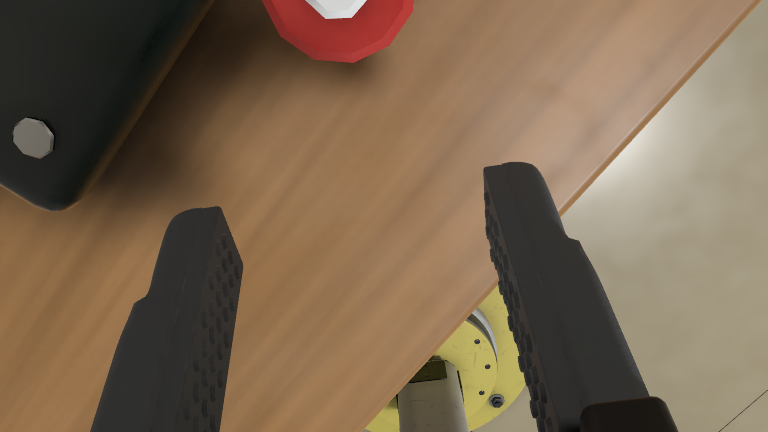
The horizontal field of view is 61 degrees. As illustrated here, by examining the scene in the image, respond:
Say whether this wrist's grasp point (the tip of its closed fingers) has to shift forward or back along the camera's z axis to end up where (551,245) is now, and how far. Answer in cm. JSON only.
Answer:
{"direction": "back", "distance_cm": 2.6}

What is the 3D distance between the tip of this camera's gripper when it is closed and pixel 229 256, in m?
0.026

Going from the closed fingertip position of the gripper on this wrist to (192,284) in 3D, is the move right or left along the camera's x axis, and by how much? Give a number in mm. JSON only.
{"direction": "left", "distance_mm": 27}

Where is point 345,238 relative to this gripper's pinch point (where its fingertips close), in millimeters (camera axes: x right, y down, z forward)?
(-6, 6, 61)

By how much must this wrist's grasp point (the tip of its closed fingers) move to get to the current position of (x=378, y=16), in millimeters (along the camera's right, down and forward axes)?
(4, -37, -10)

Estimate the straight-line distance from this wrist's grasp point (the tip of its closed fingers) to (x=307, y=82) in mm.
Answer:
58

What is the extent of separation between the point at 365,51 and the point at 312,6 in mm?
14

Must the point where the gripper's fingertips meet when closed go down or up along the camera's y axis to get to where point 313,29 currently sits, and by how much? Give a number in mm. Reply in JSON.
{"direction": "up", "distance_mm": 35}

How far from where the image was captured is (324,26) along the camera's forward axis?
4.75 inches

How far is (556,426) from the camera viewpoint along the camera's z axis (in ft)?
0.275

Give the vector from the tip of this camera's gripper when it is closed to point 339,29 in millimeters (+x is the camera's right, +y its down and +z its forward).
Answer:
(-3, -35, -9)

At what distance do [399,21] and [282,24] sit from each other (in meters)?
0.022

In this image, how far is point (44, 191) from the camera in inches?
6.35

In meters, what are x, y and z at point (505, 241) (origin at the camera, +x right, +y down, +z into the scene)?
(0.020, 0.004, 0.108)

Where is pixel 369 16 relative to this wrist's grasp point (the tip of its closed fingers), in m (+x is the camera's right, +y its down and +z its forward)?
(0.003, -0.037, -0.010)

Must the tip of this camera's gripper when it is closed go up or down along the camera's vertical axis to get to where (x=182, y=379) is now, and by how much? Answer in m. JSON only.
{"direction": "down", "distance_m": 0.023}

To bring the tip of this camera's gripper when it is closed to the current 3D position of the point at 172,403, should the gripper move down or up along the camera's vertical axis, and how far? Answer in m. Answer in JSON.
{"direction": "down", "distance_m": 0.026}

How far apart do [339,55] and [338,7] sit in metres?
0.011

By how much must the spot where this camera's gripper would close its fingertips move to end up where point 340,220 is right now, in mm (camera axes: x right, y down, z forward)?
(-7, 1, 59)

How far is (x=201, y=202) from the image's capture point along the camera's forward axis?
0.186 meters
